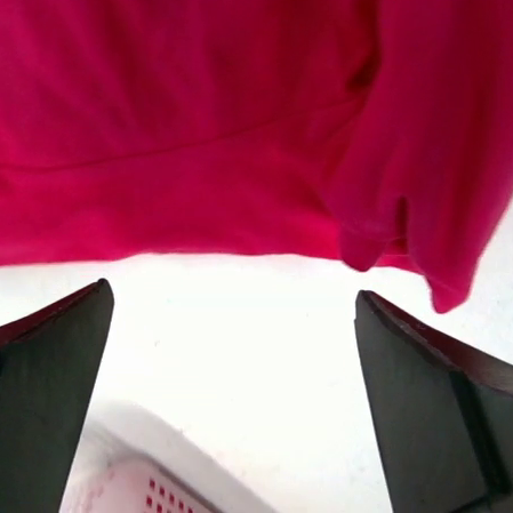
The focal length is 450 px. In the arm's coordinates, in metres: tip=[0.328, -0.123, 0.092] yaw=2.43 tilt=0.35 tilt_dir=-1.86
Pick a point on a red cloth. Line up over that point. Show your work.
Red cloth: pixel (357, 113)
Where the gripper would land: (264, 197)
Gap right in the picture: about 0.038 m
Gap up in the picture: about 0.040 m
Picture right, in the arm's axes = (cos(yaw), sin(yaw)) = (cos(2.43), sin(2.43)) = (-0.757, 0.653)
Picture up, in the arm's axes = (-sin(yaw), cos(yaw)) = (-0.653, -0.757)
Move = gap right * picture right + gap up * picture up = 0.038 * (-0.757, 0.653) + 0.040 * (-0.653, -0.757) = (-0.055, -0.005) m
Target = tip + move = (0.328, -0.123) + (-0.055, -0.005) = (0.273, -0.128) m
Length of the move = sqrt((-0.055)^2 + (-0.005)^2) = 0.055 m
Lined up already (within 0.02 m)? 0.055 >= 0.02, so no
